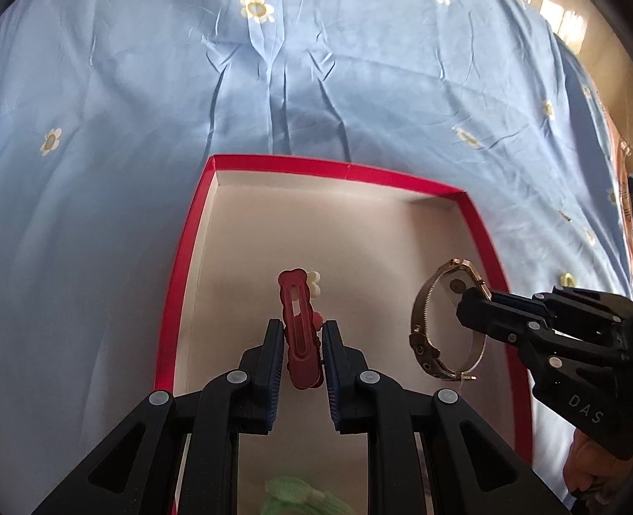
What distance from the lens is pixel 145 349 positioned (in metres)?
0.109

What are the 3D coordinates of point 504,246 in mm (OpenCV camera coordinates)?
(184, -11, 205)

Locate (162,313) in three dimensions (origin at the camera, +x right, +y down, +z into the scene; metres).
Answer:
(-0.085, 0.031, 0.122)

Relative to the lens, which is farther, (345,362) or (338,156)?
(338,156)

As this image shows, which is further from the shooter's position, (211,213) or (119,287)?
(211,213)

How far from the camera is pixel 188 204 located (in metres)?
0.174

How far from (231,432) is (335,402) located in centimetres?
3.4

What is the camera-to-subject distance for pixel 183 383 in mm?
107

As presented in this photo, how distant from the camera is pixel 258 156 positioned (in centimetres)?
16.4

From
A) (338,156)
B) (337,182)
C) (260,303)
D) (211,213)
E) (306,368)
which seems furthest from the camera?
(338,156)

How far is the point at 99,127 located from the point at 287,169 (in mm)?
268

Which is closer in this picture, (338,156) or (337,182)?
(337,182)

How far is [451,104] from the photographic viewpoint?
11.97 inches

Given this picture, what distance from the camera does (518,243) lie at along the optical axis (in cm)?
20.9

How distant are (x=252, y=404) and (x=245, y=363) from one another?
0.070 feet

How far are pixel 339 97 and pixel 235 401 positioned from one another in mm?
320

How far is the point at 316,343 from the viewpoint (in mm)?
116

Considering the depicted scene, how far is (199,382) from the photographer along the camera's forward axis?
11.1 centimetres

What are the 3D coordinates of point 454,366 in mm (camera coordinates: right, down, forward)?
(90, 69, 139)

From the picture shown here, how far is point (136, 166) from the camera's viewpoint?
196mm

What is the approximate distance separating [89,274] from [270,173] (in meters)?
0.154

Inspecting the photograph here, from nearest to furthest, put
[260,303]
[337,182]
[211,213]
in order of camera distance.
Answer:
[260,303] < [211,213] < [337,182]

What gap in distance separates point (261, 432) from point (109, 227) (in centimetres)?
18.8
